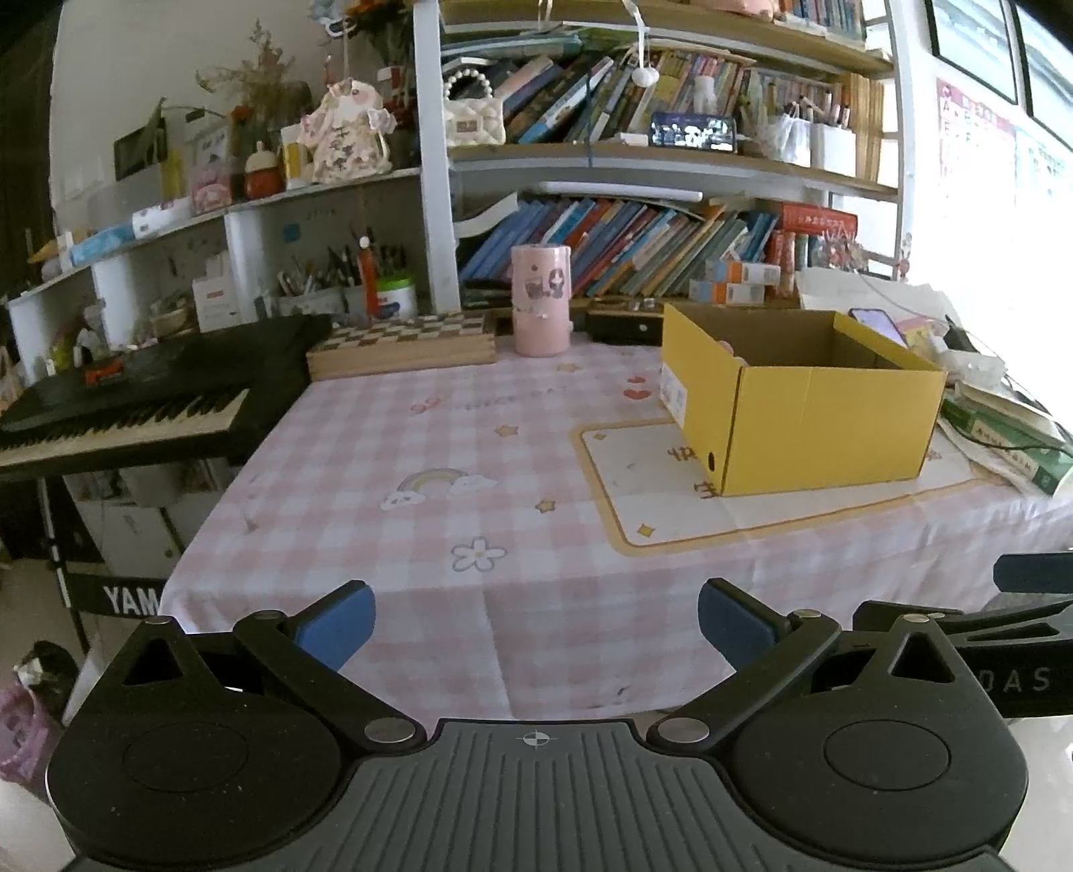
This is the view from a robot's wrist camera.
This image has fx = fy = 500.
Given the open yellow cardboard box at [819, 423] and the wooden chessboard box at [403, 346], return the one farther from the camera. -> the wooden chessboard box
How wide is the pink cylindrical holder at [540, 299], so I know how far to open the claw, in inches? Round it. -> ~3 inches
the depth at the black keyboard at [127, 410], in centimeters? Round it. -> ~63 centimeters
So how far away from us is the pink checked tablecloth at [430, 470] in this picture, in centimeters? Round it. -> ~47 centimeters
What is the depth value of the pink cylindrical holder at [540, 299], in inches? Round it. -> ~27 inches
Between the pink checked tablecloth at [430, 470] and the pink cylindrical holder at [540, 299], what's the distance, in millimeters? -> ~344 millimeters
